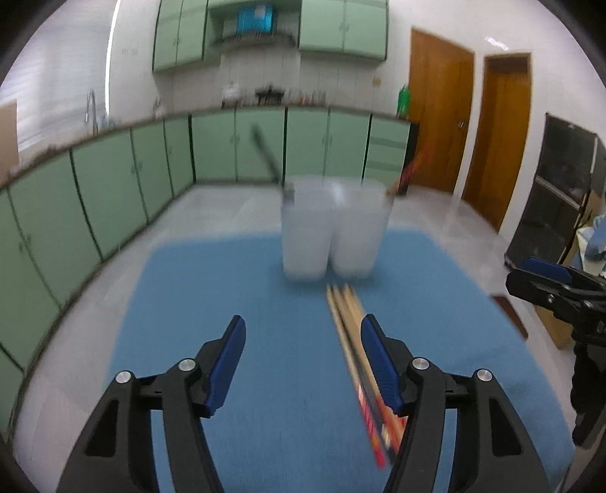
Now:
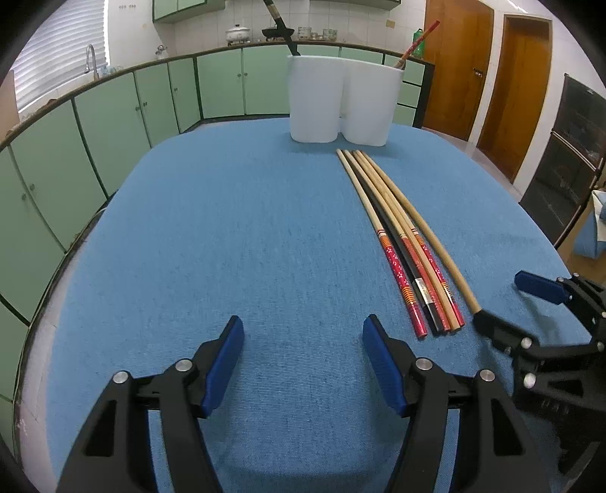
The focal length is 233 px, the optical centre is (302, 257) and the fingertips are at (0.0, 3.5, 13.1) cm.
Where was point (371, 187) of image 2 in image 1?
[355, 339]
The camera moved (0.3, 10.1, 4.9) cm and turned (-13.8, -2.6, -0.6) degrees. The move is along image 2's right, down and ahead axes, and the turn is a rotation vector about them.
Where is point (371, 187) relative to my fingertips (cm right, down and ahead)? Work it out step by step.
In image 1: (355, 339)
Lens distortion: too large to triangulate
Estimated depth ≈ 21.4 cm
Right of the camera ≈ 6.7 cm
Down from the camera ≈ -6.9 cm
From the fingertips = (right, down, depth) - fingertips = (6.7, -6.9, 21.4) - (0.0, 3.5, 13.1) = (6.7, -10.4, 8.3) cm
Between the fingers? no
